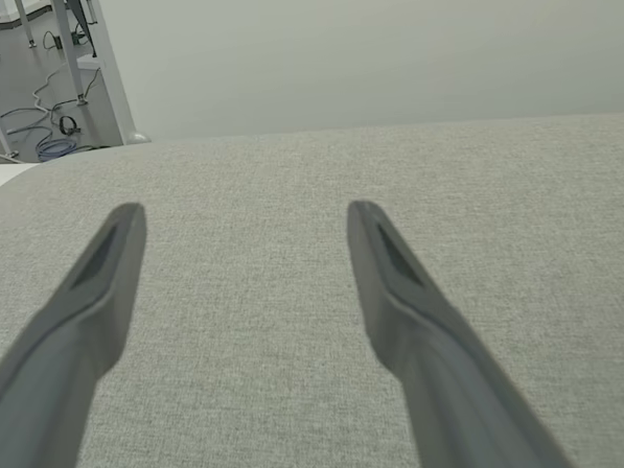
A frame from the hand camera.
Prompt: how far is the spot at pixel (147, 162) from the spot at pixel (90, 137) in real life
I need it in centimeters.
Response: roughly 114.9 centimetres

Prompt: how far is the spot at pixel (303, 281) from the spot at pixel (255, 301) in real life
I need it in centimeters.
Response: roughly 3.1 centimetres

Prompt: how far is the spot at pixel (261, 442) from the spot at pixel (301, 300) in real life
I need it in centimeters.
Response: roughly 8.4 centimetres

